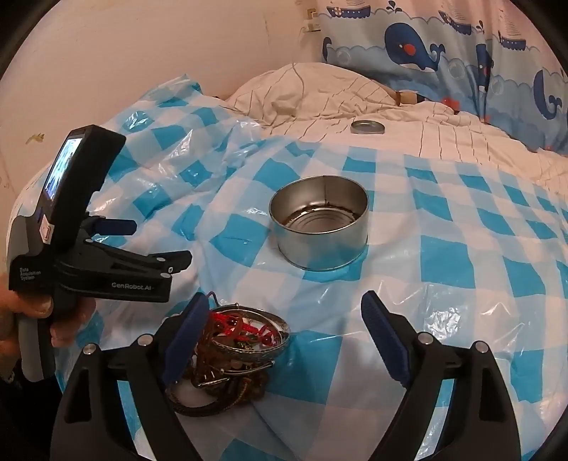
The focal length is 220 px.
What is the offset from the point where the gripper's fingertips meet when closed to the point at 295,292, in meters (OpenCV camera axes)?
(0.008, 0.013, 0.063)

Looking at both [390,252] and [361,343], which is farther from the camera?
[390,252]

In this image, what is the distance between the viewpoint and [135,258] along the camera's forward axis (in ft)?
0.424

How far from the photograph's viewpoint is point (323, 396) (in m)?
0.114

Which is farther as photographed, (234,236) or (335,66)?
(335,66)

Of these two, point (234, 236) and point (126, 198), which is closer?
point (234, 236)

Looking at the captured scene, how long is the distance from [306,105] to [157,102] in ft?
1.687

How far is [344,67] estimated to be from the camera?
2.499ft

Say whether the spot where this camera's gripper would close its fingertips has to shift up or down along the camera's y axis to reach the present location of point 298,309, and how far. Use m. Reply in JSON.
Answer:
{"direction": "down", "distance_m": 0.024}

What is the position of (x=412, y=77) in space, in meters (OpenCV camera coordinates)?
(0.549, -0.694, 0.629)

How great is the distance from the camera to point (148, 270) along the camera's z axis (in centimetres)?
12.6

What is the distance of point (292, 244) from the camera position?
194mm

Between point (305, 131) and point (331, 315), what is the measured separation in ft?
1.849

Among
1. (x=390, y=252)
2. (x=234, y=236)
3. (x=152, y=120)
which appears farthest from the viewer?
(x=152, y=120)

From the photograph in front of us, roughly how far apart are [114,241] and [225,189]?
189mm

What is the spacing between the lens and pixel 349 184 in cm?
22.7

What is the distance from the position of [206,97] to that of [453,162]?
1.926 feet

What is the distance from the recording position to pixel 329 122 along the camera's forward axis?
0.623 metres

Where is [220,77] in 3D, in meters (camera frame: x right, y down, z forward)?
(-0.277, -0.689, 0.724)

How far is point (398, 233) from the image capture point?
0.211 metres

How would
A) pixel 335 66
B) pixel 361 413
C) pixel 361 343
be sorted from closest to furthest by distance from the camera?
pixel 361 413
pixel 361 343
pixel 335 66

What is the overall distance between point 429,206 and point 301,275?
18.8cm

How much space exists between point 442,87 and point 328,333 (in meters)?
1.020

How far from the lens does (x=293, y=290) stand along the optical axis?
7.63 inches

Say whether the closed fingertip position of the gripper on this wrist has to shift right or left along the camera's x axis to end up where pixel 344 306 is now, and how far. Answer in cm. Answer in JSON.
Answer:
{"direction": "right", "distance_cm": 4.5}

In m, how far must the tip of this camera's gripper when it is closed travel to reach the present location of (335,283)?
0.069

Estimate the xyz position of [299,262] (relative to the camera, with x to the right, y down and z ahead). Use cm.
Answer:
(1.4, 2.4, 20.7)
